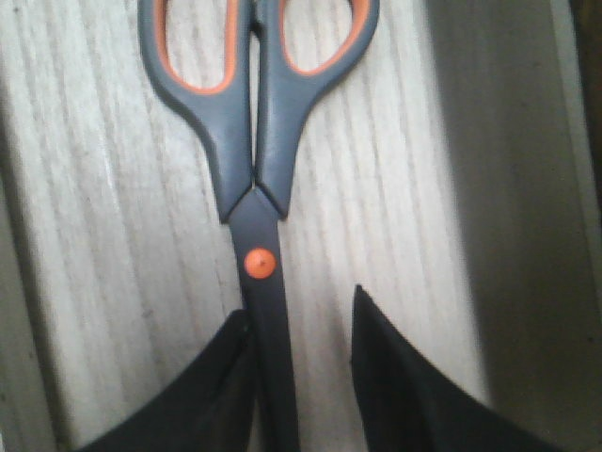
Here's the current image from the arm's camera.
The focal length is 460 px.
the scissors at pixel (254, 179) depth (m): 0.151
Vertical gripper aim correction toward the scissors at pixel (254, 179) (wrist cam): up
lateral correction for the scissors at pixel (254, 179): left
